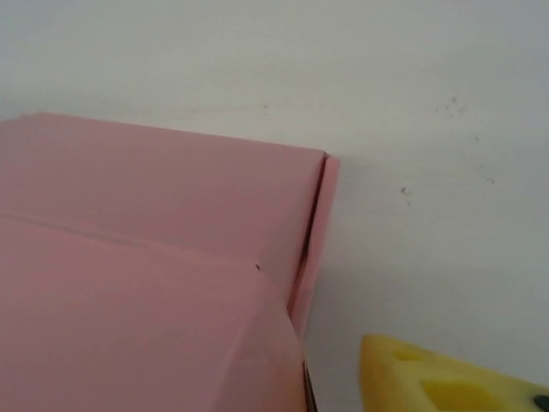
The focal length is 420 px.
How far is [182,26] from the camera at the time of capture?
293mm

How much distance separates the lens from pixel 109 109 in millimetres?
250

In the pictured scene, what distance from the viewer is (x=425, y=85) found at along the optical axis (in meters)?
0.243

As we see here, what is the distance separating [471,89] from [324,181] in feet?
0.360

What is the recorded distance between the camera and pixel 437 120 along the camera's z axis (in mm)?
227

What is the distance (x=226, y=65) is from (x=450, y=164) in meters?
0.149

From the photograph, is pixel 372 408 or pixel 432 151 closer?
pixel 372 408

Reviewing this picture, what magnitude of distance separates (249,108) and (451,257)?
135 mm

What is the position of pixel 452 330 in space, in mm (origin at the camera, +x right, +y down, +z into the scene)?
(70, 49, 165)

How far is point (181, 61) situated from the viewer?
27.1cm

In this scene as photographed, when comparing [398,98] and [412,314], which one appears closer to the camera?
[412,314]

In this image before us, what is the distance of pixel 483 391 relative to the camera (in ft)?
0.228

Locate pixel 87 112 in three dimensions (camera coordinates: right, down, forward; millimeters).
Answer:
(-113, -57, 249)

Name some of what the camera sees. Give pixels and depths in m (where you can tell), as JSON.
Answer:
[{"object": "white table", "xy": [439, 69], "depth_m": 0.250}, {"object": "pink paper box", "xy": [118, 260]}]

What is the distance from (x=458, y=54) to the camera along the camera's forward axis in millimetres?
256

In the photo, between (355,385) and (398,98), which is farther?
(398,98)

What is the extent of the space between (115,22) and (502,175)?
277 mm

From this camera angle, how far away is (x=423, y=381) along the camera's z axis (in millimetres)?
71
